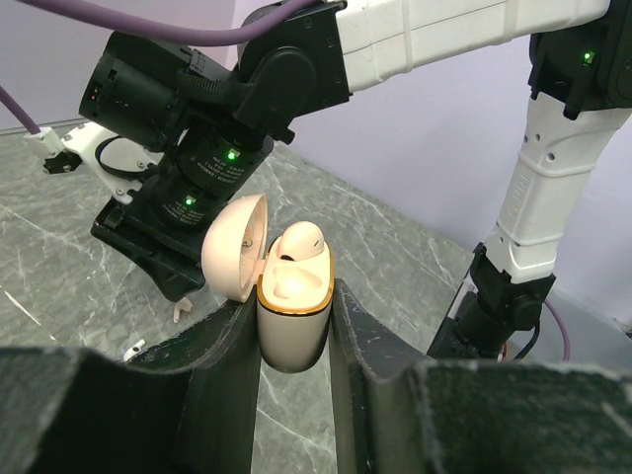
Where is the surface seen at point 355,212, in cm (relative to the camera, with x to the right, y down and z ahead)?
(7.8, -5.0, 73.2)

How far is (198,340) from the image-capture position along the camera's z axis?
0.280ft

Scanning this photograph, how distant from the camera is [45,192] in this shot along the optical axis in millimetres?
531

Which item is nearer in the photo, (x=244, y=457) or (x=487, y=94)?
(x=244, y=457)

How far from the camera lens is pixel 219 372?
0.237ft

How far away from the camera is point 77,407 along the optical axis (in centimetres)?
3.5

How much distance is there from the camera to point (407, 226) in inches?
29.42

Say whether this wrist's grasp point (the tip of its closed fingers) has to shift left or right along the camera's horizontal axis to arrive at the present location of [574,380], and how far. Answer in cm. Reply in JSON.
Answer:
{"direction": "right", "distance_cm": 2.8}

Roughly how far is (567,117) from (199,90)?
0.943ft

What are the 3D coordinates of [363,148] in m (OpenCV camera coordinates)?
(0.105, -0.193, 0.823)

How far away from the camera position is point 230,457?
3.26 inches

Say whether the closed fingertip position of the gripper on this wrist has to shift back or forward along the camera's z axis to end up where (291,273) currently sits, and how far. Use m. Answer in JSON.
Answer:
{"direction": "back", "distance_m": 0.030}

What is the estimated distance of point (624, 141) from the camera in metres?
0.589

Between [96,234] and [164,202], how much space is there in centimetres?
6.3

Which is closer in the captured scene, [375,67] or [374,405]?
[374,405]

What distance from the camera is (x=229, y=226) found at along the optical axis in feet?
0.359

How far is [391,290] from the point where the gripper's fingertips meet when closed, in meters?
0.448

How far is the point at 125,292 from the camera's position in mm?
437

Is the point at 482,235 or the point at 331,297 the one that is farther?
the point at 482,235

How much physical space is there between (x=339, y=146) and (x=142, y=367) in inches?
32.44

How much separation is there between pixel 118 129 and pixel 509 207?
14.43 inches

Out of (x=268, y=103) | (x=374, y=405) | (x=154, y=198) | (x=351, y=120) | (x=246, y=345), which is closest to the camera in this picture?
(x=374, y=405)

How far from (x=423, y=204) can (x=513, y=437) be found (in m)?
0.803

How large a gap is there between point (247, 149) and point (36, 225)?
0.372 m

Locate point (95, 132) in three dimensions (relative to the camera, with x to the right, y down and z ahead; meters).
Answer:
(-0.174, -0.085, 0.303)

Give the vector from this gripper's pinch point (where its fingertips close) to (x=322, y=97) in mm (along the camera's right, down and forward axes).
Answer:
(11, -108, 96)

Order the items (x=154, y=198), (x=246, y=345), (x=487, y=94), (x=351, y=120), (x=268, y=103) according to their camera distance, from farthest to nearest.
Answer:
(x=351, y=120)
(x=487, y=94)
(x=154, y=198)
(x=268, y=103)
(x=246, y=345)
